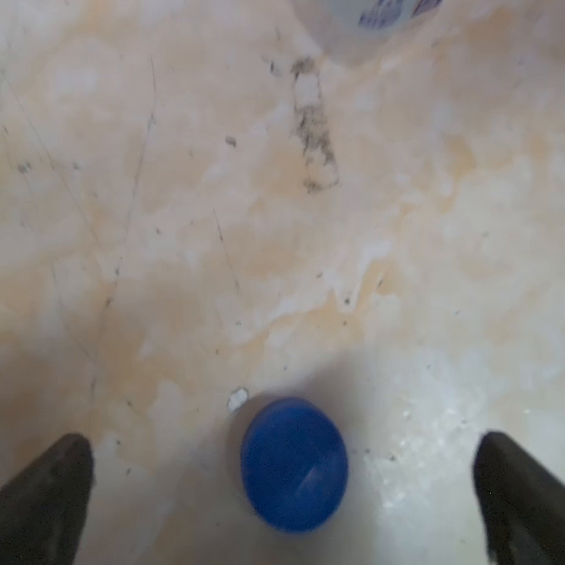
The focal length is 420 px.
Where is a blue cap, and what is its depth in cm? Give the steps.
Location: (294, 462)
Endpoints: (241, 464), (348, 464)
Apparent size = 348 - 241 = 107 px
True size: about 3.1 cm
Depth = focal length * true size / apparent size = 420 * 3.1 / 107 = 12.2 cm
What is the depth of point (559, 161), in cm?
17.8
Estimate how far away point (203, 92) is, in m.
0.166
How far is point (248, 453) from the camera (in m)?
0.121
